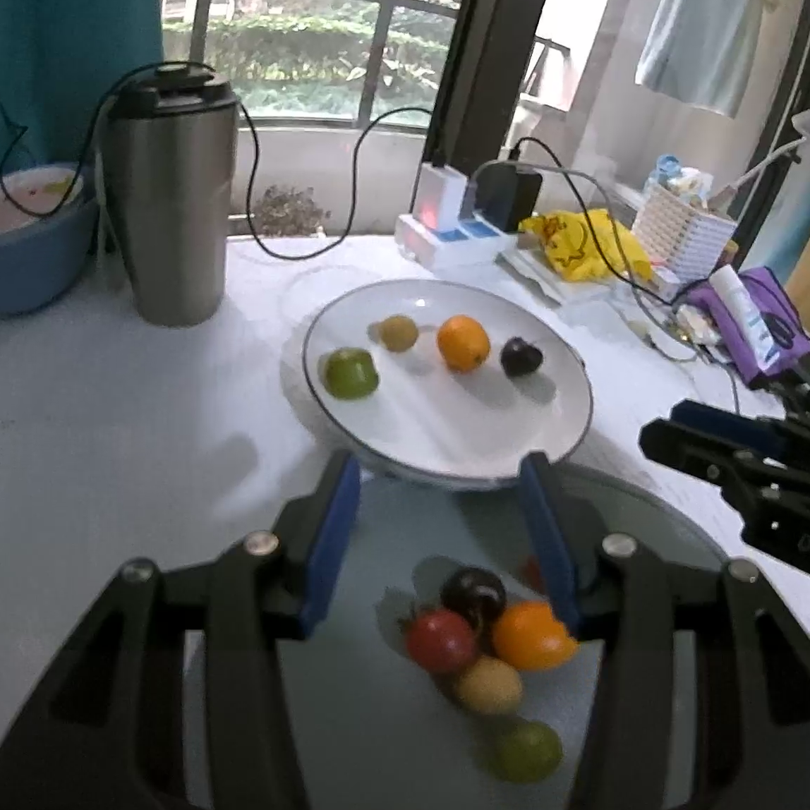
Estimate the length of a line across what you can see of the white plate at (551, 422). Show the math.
Real size ≈ 17.3 cm
Opposite edges: (299, 351), (591, 416)
Apparent size = √((591 - 299)² + (416 - 351)²) = 299 px
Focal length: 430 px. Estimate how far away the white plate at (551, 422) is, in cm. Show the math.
Distance from the camera = focal length · real size / apparent size = 430 · 17.3 / 299 = 24.9 cm
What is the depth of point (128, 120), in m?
0.163
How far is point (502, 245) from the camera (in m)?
0.427
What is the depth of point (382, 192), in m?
0.573
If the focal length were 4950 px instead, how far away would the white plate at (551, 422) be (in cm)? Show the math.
Distance from the camera = focal length · real size / apparent size = 4950 · 17.3 / 299 = 286.4 cm
